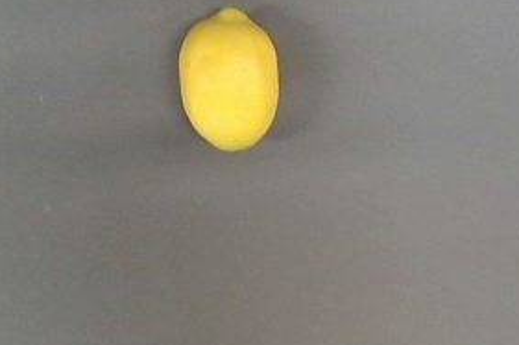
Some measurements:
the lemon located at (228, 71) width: 6.0 cm.
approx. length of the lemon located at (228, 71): 8.9 cm.
